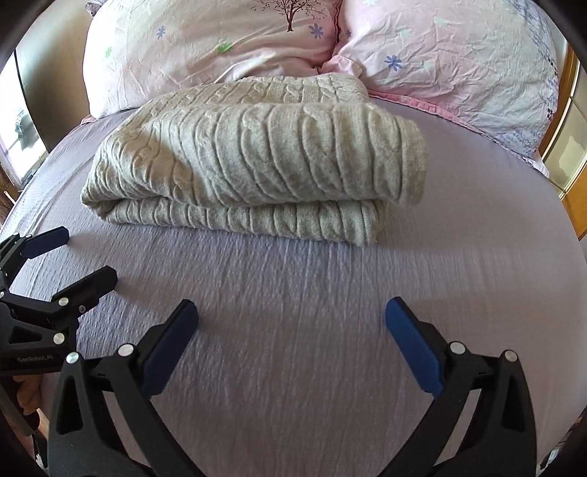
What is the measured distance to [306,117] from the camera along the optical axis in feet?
0.270

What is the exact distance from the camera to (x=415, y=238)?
0.460 ft

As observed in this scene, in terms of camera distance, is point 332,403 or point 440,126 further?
point 440,126

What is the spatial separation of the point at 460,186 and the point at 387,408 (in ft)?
0.664

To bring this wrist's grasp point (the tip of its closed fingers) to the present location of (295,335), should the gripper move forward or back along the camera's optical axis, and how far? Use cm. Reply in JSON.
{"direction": "back", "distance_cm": 2.2}

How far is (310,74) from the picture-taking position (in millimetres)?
262

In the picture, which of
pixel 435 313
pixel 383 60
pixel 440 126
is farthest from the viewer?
pixel 440 126

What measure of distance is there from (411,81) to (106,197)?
0.379 metres

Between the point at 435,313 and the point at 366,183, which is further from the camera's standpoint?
the point at 435,313

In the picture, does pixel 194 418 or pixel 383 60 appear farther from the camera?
pixel 383 60

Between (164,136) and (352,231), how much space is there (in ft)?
0.404

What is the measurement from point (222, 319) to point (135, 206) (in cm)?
10.3

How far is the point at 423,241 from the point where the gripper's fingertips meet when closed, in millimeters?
97

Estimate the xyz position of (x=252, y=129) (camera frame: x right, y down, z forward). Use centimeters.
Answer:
(-1.7, -4.7, 8.6)

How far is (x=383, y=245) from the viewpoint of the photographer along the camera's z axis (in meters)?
0.137

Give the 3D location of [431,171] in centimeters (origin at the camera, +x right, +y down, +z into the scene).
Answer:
(13.5, -6.7, 18.3)

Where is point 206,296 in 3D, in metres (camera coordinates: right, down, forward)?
(-0.049, 0.032, 0.118)

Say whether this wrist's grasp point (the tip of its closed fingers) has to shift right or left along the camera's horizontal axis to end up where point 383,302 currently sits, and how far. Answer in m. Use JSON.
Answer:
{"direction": "right", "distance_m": 0.050}

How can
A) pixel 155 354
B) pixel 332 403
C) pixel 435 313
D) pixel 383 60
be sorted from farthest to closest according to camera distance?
pixel 383 60
pixel 435 313
pixel 332 403
pixel 155 354

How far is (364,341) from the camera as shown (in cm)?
10.5

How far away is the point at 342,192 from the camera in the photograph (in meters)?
0.097

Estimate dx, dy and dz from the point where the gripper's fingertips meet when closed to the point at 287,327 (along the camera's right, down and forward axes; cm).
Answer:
(-0.4, 0.8, -1.9)

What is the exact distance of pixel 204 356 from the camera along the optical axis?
100mm

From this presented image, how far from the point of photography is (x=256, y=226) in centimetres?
13.1

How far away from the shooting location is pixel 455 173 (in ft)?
0.606

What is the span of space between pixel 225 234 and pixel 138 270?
67 mm

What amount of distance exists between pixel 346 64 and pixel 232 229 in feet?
0.939
